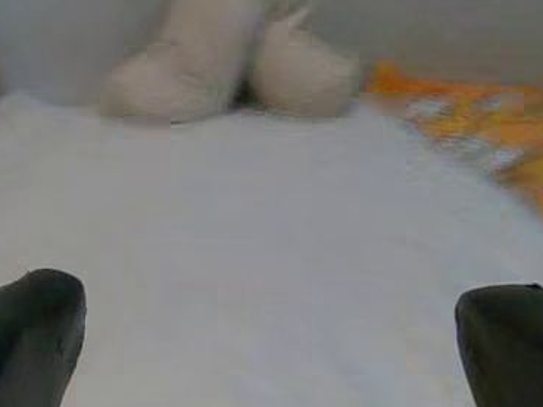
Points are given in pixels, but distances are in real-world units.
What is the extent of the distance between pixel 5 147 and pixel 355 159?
0.52 meters

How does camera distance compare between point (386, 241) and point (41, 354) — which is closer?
point (41, 354)

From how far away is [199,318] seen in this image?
478 mm

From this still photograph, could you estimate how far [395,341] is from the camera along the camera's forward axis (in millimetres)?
465

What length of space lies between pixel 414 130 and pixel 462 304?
3.237 ft

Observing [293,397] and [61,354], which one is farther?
[293,397]

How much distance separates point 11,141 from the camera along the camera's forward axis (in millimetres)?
903

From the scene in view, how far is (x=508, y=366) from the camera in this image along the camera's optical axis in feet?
0.28

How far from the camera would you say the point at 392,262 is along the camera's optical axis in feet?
1.95

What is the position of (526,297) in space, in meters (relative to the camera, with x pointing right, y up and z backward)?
(0.039, -0.015, -0.095)

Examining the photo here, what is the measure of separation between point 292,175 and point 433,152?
0.25m

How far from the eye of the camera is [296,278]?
55.2 centimetres

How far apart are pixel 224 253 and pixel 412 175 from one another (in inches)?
14.42

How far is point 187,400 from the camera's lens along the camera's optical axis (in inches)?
14.94

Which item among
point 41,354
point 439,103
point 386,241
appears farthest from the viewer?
point 439,103

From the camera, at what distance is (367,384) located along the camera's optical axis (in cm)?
41.2

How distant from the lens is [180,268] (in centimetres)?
55.6

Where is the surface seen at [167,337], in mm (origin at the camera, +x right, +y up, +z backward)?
(-80, -103, -447)

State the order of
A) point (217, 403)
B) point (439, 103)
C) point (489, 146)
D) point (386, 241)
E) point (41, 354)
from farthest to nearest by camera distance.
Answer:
point (439, 103)
point (489, 146)
point (386, 241)
point (217, 403)
point (41, 354)

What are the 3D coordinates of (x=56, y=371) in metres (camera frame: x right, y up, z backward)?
(-0.033, -0.025, -0.087)

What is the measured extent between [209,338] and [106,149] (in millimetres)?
522

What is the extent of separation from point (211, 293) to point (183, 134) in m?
0.50
